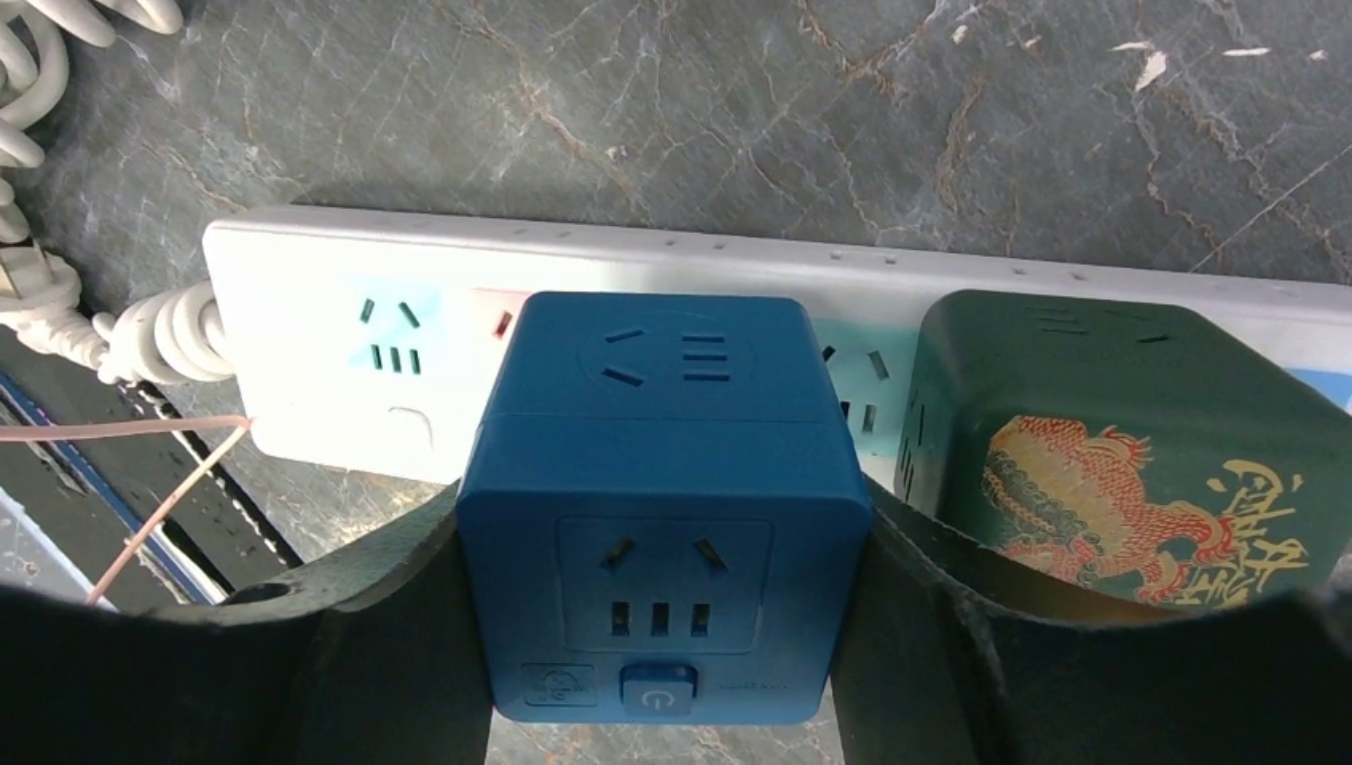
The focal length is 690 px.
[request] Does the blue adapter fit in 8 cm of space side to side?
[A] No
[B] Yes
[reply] [B]
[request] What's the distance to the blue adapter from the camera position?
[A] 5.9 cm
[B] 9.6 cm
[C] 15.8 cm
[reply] [B]
